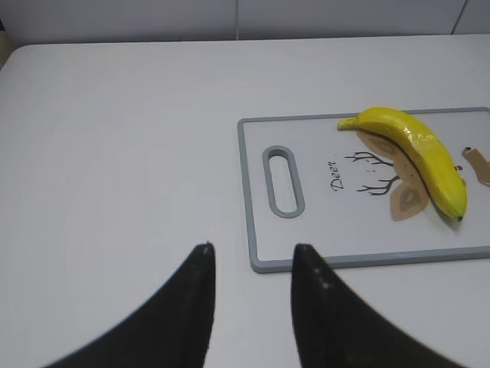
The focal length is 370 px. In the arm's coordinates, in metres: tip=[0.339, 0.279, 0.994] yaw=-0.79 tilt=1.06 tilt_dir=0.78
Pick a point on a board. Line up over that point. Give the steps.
Board: pixel (253, 254)
Where the gripper would land: below the image
Gap right in the image ≈ 0.006 m
Gap up in the image ≈ 0.133 m
Image right, in the arm's axes = (cos(yaw), sin(yaw)) = (cos(-0.79), sin(-0.79)) = (0.704, -0.710)
Image up, in the arm's axes = (-sin(yaw), cos(yaw)) = (0.710, 0.704)
Move = gap right × image right + gap up × image up = 0.006 × (0.704, -0.710) + 0.133 × (0.710, 0.704) = (0.099, 0.089) m
Goal = tip + move = (0.339, 0.279) + (0.099, 0.089) = (0.438, 0.368) m
Length of the move = √(0.099² + 0.089²) = 0.133 m
Lined up before the move (within 0.02 m)? 0.133 ≥ 0.02, so no
